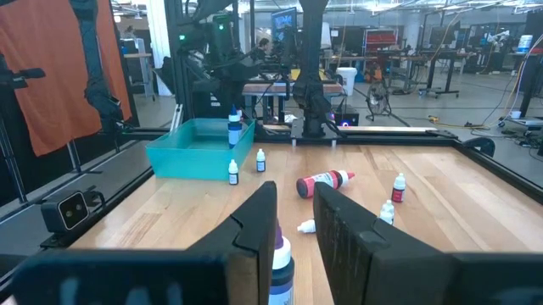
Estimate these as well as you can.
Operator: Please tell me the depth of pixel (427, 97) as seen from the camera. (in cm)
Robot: Roughly 407.6 cm.
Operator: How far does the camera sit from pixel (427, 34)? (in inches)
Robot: Roughly 152.5 in.
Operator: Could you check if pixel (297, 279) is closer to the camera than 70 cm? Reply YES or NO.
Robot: YES.
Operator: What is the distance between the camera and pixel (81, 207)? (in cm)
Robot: Roughly 40.2 cm.
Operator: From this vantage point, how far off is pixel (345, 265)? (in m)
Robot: Roughly 0.073 m.
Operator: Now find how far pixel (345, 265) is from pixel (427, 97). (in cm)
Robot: Roughly 468.9 cm.
